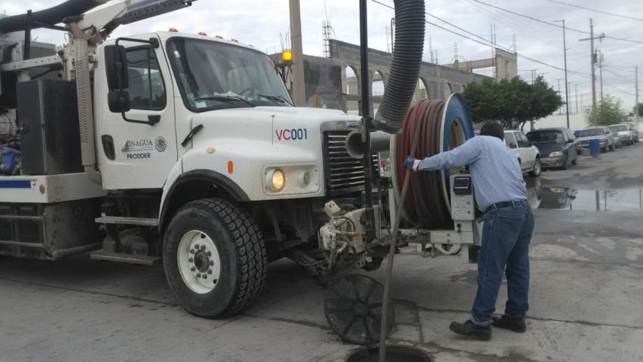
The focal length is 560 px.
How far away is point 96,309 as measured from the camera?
19.7 feet

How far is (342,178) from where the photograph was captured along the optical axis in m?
5.25

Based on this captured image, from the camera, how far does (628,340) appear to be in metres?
4.51

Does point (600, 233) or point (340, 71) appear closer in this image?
point (600, 233)

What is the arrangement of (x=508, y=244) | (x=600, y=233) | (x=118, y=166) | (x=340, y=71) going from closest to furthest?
1. (x=508, y=244)
2. (x=118, y=166)
3. (x=600, y=233)
4. (x=340, y=71)

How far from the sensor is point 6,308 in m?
6.18

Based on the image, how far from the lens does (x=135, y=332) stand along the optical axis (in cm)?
519

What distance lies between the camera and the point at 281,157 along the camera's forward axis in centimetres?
498

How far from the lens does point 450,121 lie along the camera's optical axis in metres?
5.00

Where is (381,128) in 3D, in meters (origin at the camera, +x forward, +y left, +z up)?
(4.69, -0.50, 0.44)

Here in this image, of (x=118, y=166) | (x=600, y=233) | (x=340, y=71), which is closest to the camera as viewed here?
(x=118, y=166)

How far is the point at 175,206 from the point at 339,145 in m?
1.87

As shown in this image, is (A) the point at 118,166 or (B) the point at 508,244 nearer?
(B) the point at 508,244

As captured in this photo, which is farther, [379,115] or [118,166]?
[118,166]

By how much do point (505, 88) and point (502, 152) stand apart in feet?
88.2

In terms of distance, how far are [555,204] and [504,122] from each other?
19.3 metres

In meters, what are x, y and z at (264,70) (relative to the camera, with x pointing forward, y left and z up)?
(6.48, 0.65, 1.28)

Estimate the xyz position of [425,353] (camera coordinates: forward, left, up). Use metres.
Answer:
(4.41, -0.81, -1.35)

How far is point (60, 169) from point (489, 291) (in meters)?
4.87

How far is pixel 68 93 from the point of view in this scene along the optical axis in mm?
6479

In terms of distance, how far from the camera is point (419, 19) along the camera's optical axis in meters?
4.32

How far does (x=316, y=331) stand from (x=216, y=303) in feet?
3.26

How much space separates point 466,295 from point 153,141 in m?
3.64
